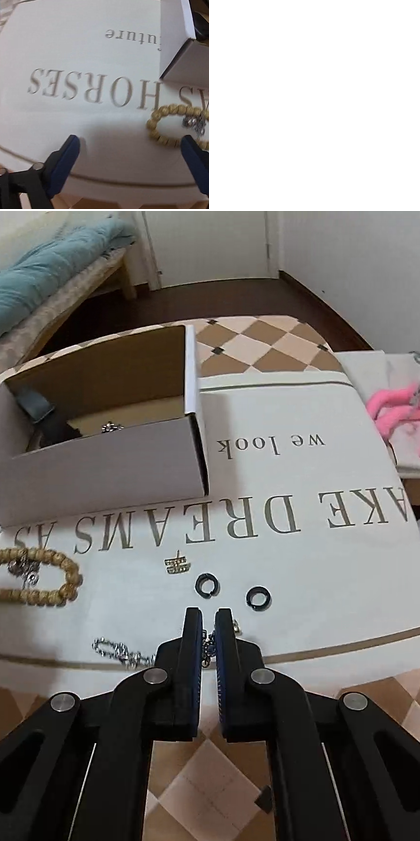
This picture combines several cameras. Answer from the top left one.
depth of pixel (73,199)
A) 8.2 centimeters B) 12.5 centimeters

B

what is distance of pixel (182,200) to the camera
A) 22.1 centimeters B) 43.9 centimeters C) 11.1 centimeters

C

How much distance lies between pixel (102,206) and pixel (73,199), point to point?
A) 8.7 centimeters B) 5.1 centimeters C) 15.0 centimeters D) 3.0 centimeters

D

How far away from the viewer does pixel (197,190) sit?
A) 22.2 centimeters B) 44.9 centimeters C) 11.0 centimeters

C

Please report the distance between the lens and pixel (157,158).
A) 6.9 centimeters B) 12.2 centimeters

B

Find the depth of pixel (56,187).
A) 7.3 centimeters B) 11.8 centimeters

A

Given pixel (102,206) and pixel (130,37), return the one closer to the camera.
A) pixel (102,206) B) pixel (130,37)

A

